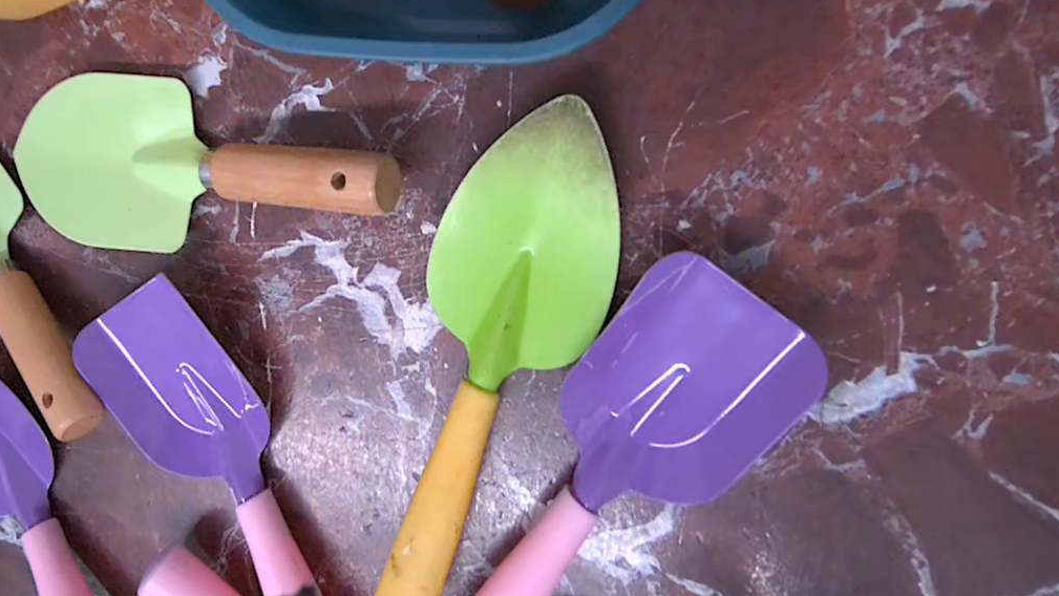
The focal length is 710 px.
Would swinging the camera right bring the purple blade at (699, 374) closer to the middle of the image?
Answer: Yes
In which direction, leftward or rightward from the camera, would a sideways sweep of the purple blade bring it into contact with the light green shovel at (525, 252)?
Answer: Leftward
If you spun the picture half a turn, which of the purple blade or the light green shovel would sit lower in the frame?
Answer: The light green shovel
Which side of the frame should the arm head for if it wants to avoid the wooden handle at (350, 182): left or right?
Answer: Right
